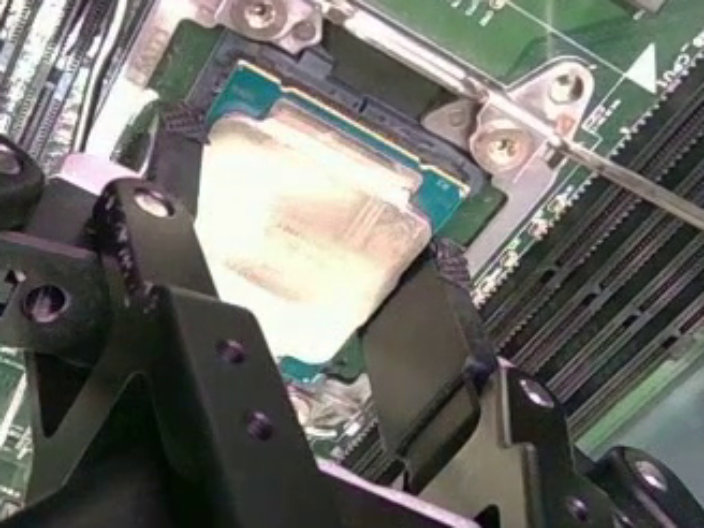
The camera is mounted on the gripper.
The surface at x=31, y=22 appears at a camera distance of 132 millimetres.
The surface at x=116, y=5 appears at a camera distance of 132 millimetres.
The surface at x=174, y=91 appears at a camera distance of 140 millimetres.
